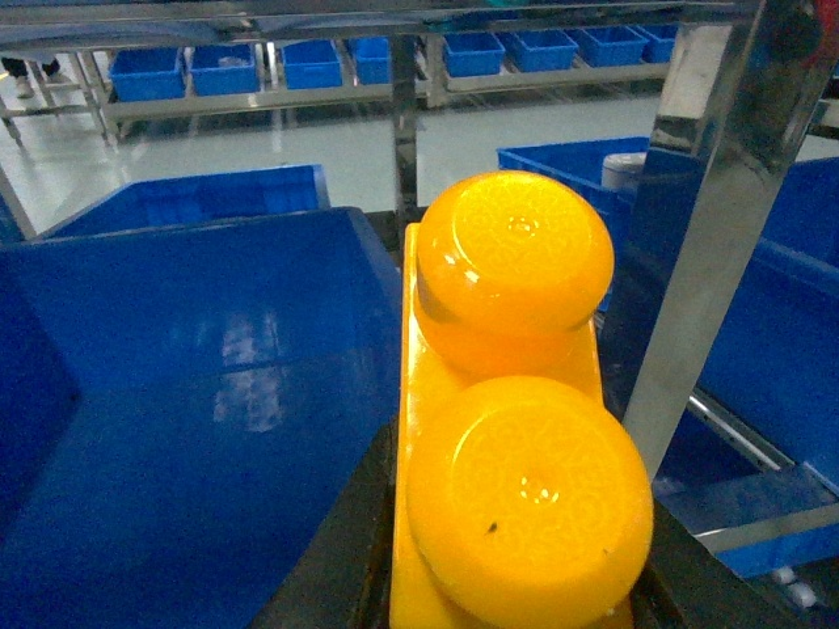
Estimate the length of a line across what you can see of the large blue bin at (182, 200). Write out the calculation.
Physical span ≈ 33.1 cm
Endpoints: (80, 212), (325, 184)
Span in pixels = √((325 - 80)² + (212 - 184)²) = 247 px
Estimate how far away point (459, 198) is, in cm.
6.7
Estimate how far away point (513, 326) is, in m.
0.064
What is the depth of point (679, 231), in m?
0.204
